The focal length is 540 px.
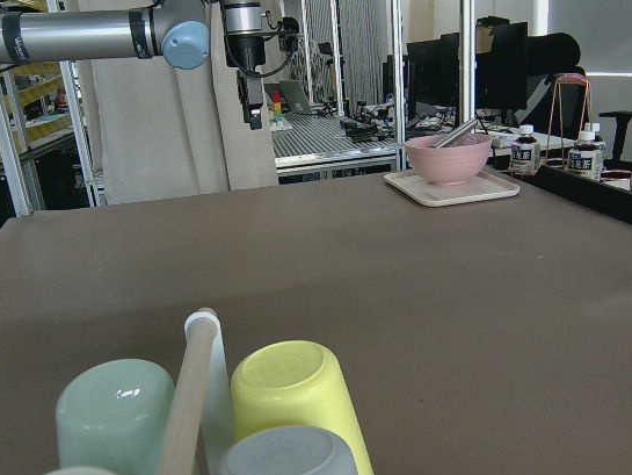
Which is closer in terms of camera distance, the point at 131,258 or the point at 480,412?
the point at 480,412

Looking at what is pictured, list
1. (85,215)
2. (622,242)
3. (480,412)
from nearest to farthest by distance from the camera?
(480,412), (622,242), (85,215)

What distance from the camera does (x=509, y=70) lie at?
2.093 metres

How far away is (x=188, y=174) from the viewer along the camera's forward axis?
1.934m

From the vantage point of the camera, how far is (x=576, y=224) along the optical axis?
0.927 meters

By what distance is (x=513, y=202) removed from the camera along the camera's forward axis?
1.081m

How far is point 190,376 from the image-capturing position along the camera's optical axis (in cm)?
25.6

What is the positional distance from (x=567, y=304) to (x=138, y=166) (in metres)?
1.584

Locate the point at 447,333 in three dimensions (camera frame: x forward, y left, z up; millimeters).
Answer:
(616, -149, -110)

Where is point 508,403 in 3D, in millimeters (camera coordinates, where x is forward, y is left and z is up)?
(490, -174, -150)

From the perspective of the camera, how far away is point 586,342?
0.576 m

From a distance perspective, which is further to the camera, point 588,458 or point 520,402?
point 520,402

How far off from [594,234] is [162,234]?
2.612 feet

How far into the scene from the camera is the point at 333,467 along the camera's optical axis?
0.206 m

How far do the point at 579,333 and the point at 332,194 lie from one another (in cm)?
76.8

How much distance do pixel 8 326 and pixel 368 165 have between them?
4.954ft

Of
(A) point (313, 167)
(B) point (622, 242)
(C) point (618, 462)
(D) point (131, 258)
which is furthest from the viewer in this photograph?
(A) point (313, 167)

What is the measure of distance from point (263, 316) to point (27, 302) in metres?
0.392

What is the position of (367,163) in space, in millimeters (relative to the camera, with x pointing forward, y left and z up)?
(2026, -192, 281)

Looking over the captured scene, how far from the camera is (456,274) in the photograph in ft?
2.524

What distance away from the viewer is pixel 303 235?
3.301 ft

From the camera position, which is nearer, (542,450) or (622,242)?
(542,450)

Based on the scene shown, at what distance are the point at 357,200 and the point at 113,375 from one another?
3.160ft
